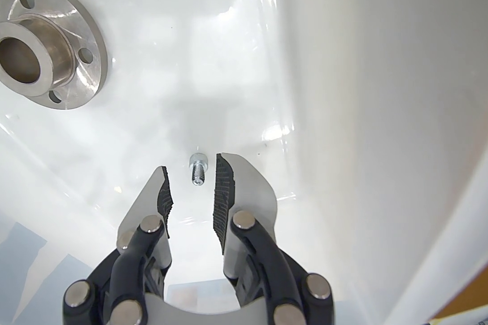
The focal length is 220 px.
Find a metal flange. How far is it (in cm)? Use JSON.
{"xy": [45, 49], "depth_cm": 8.2}
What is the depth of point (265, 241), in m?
0.08
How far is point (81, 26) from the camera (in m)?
0.09
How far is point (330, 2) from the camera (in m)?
0.09
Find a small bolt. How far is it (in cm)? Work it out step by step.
Position in the image: (198, 160)
Endpoints: (198, 153), (198, 185)
Span in pixels = 185 − 153 = 32 px
Physical span ≈ 2.1 cm
Depth = focal length × physical span ÷ span in pixels = 220 × 2.1 ÷ 32 = 14.4 cm
